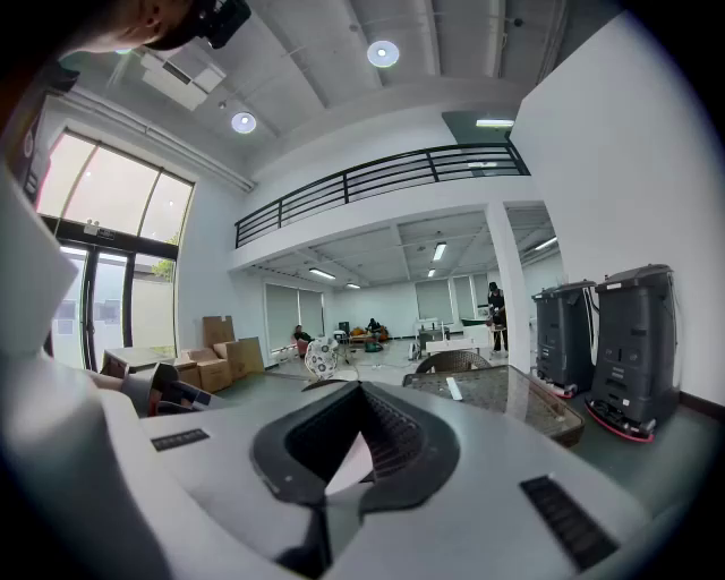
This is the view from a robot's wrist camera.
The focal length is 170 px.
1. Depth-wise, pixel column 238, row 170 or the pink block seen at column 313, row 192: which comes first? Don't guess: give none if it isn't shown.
none
2. Depth of pixel column 391, row 199 minus depth of the table seen at column 510, row 398 (feet)? Don't guess: give none if it isn't shown.
5.7
